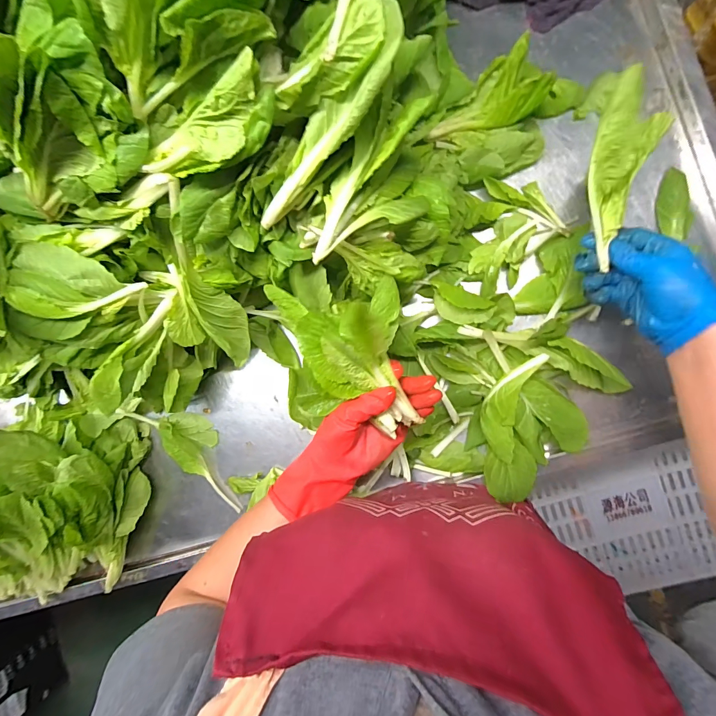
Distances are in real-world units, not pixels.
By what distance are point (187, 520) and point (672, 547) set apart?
0.806 meters

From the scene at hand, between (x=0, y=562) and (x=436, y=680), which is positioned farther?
(x=0, y=562)

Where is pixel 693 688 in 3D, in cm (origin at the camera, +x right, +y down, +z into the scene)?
(16.1, 15.8, 17.3)

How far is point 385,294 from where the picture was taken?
1.224 feet

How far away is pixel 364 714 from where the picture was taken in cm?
16.7

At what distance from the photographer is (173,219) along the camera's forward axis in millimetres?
312

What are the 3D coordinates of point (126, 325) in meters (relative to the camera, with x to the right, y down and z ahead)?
(-0.259, -0.036, 0.407)

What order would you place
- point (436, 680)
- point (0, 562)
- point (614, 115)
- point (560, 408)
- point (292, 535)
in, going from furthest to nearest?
point (0, 562) → point (560, 408) → point (614, 115) → point (292, 535) → point (436, 680)

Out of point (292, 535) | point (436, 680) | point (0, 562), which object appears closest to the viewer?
point (436, 680)

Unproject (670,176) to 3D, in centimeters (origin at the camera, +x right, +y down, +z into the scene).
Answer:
(36.3, -21.1, 42.1)

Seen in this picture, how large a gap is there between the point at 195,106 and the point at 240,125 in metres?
0.039

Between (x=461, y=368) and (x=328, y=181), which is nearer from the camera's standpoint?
(x=328, y=181)

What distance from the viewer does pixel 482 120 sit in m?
0.410

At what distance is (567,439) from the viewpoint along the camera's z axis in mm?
415

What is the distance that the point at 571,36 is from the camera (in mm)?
438

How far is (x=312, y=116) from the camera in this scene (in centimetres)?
30.8

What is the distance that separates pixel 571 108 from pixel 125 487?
74.2 cm

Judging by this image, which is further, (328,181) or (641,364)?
(641,364)

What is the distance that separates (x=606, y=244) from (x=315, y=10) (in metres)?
0.339

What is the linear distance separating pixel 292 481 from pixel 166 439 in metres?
0.233

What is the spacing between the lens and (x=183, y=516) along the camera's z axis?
1.689 ft

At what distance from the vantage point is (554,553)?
9.73 inches

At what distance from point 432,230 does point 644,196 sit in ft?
0.897
